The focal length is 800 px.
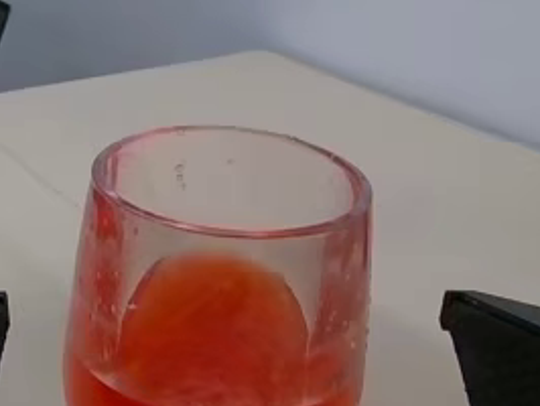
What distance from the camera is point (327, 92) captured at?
0.830m

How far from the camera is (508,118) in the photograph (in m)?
0.754

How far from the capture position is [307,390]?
16.3 cm

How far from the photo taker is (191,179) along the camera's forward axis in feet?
0.610

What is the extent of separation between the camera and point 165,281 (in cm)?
15.3

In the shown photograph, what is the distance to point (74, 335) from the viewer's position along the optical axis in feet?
0.558

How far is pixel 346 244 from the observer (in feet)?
0.537

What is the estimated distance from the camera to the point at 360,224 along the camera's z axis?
0.170m
